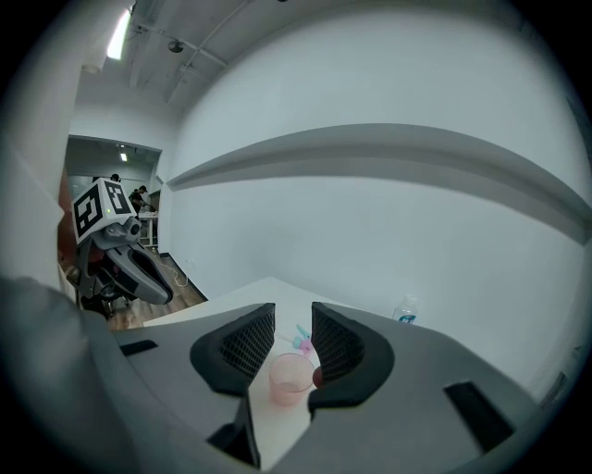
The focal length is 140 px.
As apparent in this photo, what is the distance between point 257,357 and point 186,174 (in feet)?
7.09

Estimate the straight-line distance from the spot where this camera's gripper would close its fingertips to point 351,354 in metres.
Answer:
0.06

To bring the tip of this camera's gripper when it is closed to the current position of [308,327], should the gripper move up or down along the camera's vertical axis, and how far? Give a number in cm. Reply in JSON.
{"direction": "down", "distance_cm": 25.1}

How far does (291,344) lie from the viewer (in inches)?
13.25

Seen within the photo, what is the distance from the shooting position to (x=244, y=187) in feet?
3.25

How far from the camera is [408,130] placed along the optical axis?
1.150 feet

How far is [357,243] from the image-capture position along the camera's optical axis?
58.7 centimetres

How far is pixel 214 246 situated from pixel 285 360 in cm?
129.6

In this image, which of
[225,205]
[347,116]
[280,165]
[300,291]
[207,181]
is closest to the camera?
[347,116]

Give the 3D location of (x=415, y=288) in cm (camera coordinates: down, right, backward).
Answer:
(21.7, 50.3, -45.0)

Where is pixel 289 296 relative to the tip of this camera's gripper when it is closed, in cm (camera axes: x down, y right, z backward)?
(21.8, -0.9, -48.7)

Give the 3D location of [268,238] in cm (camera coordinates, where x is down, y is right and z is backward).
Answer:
(1.6, -15.5, -86.1)

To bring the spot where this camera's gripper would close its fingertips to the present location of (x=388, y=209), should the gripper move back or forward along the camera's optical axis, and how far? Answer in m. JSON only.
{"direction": "forward", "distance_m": 0.411}

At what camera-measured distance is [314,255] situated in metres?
0.70

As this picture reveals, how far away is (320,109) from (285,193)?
46.6cm

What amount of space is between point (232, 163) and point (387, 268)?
1296mm

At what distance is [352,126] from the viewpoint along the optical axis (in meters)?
0.44

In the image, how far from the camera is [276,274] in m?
0.83

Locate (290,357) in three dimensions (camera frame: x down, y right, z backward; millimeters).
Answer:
(224, -5, -210)

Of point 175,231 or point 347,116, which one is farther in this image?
point 175,231

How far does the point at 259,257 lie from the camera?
2.978ft

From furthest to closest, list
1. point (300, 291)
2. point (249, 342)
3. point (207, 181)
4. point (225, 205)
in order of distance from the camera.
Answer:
point (207, 181), point (225, 205), point (300, 291), point (249, 342)

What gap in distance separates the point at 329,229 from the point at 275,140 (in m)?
0.54

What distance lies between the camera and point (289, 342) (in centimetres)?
34.7

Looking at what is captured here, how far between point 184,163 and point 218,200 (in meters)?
0.97

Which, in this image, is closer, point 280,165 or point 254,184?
point 280,165

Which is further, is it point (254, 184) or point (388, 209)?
point (254, 184)
